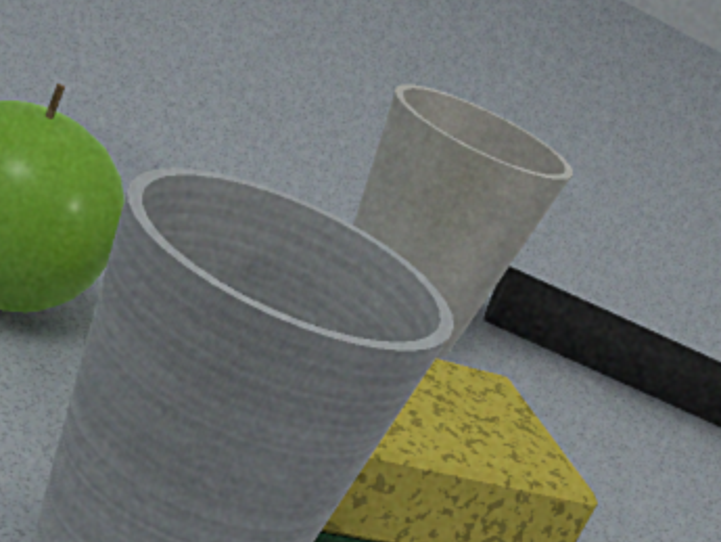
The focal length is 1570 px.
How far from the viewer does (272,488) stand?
30.9cm

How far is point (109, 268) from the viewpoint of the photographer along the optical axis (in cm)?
31.5

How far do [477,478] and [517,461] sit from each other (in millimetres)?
22

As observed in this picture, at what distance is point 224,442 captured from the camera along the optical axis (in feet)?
0.991

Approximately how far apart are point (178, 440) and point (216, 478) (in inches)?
0.42

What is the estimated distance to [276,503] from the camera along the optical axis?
12.28 inches

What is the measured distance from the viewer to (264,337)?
0.956 feet

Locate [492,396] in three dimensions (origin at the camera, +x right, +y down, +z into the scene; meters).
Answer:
(0.040, 0.038, 0.479)

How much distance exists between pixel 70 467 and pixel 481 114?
31.4 centimetres

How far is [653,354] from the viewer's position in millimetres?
634

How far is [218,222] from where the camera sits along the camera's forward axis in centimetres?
35.1

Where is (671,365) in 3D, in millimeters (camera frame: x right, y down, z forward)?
(127, 38, 634)

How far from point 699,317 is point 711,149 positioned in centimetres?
48.0

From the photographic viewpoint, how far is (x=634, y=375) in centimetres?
63.6

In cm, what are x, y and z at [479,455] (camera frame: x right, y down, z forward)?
(3.3, 5.1, 43.6)

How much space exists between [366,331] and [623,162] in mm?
729

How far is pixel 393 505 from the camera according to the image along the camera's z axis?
42.0 cm
